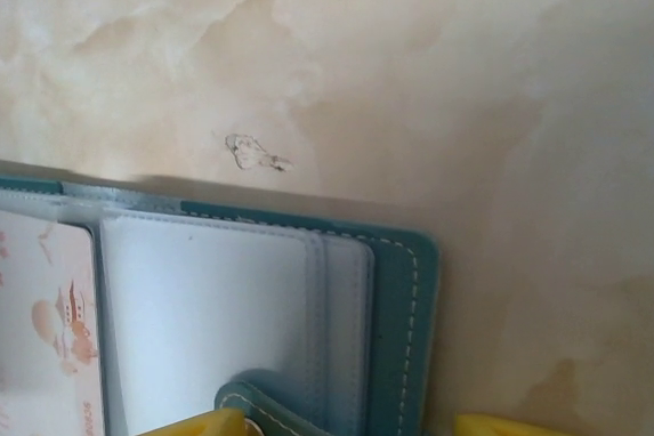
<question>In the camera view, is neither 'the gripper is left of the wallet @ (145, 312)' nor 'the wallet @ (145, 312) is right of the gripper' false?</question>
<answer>No</answer>
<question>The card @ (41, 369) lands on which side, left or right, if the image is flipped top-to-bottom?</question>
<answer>Left</answer>
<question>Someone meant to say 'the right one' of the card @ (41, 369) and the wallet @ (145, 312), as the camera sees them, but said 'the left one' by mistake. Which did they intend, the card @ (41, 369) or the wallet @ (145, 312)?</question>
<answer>The wallet</answer>
